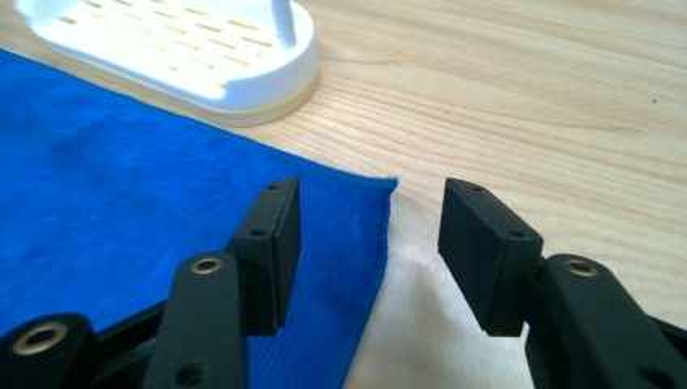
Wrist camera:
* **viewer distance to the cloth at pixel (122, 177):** 145 mm
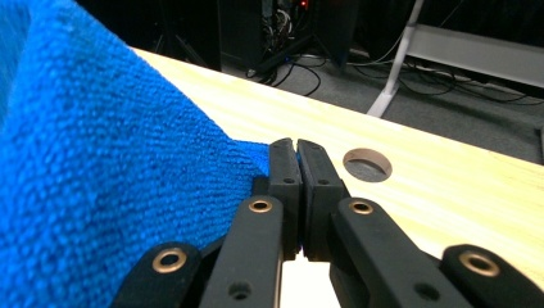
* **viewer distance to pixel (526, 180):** 272 mm
